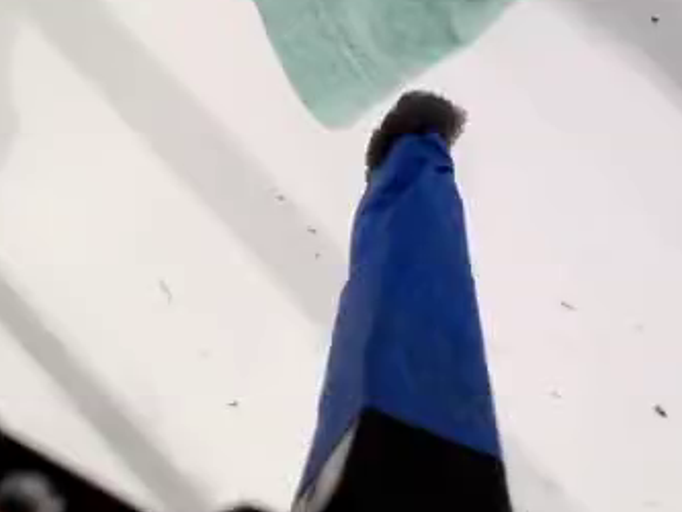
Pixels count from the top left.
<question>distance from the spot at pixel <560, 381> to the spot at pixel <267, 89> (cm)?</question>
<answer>About 11.5 cm.</answer>
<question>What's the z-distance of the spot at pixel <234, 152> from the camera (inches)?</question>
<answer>About 12.2 in.</answer>
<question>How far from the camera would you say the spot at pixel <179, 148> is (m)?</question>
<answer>About 0.324 m.</answer>
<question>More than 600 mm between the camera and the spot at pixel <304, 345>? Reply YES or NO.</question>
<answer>NO.</answer>
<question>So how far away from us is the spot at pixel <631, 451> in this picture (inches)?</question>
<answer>About 10.7 in.</answer>
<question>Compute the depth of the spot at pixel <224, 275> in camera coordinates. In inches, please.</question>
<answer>About 13.8 in.</answer>
